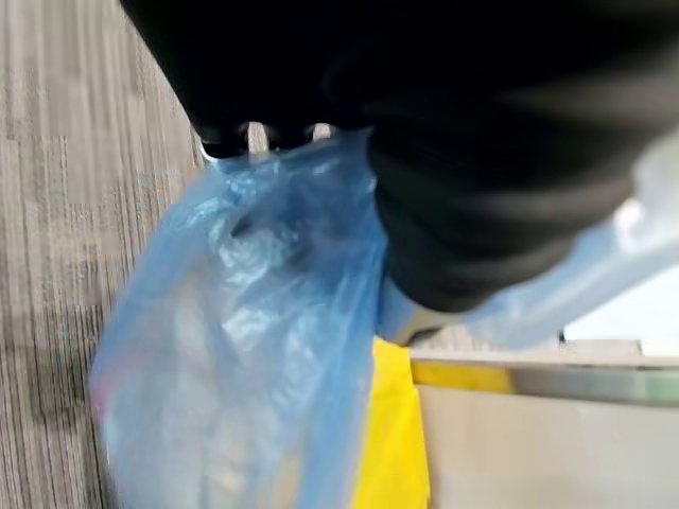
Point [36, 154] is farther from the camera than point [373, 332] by 34.5 cm.
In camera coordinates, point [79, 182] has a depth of 48.7 cm.
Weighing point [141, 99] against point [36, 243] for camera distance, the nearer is point [36, 243].
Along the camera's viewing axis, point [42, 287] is 44.6 cm out.
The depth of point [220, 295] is 13.6 cm.
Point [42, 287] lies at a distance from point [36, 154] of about 18.7 cm.
